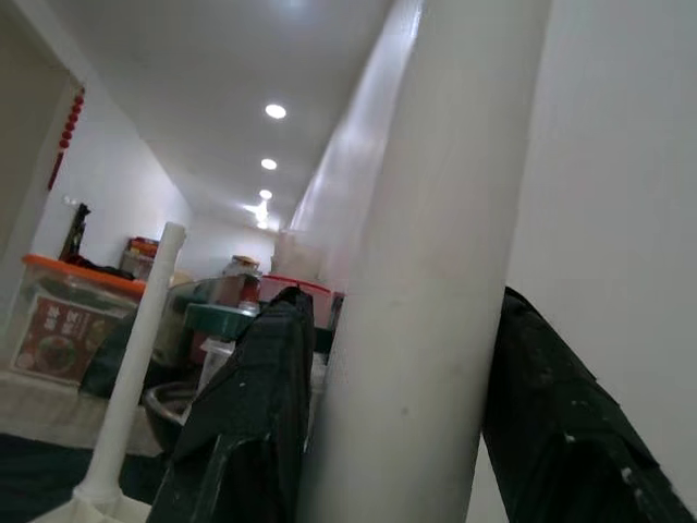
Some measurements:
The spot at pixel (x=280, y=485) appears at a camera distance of 60 mm.
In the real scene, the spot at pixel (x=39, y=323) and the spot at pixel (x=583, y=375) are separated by 1221 mm, point to point.
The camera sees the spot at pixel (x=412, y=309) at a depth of 74 mm.
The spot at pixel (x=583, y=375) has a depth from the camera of 66 mm.
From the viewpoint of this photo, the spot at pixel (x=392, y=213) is 82 mm away.
